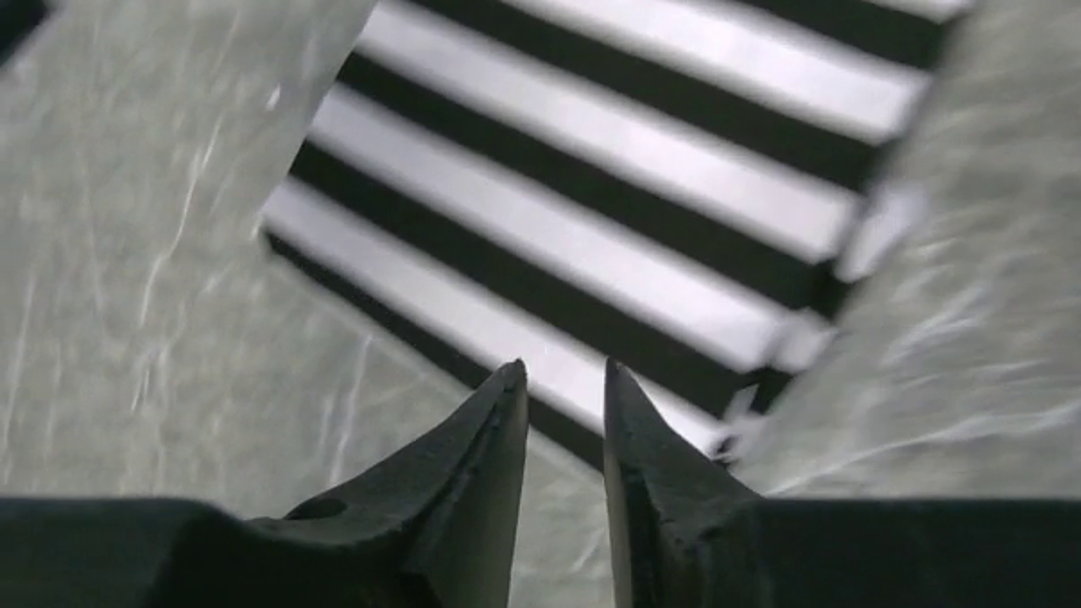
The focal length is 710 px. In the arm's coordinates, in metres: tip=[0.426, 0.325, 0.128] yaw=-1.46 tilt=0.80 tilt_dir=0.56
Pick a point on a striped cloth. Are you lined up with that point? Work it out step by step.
Striped cloth: at (615, 113)
Spot straight below the gripper: (706, 296)
Gap right in the image: about -0.033 m
Gap up in the image: about 0.064 m
Image right, in the arm's axes = (cos(yaw), sin(yaw)) = (cos(-1.46), sin(-1.46)) = (0.111, -0.994)
Image up, in the arm's axes = (-sin(yaw), cos(yaw)) = (0.994, 0.111)
Move = gap right * image right + gap up * image up = -0.033 * (0.111, -0.994) + 0.064 * (0.994, 0.111) = (0.060, 0.040) m
Goal = tip + move = (0.426, 0.325) + (0.060, 0.040) = (0.486, 0.365) m
Distance to move = sqrt(0.060^2 + 0.040^2) = 0.072 m
Lined up (within 0.02 m)? 0.072 >= 0.02, so no
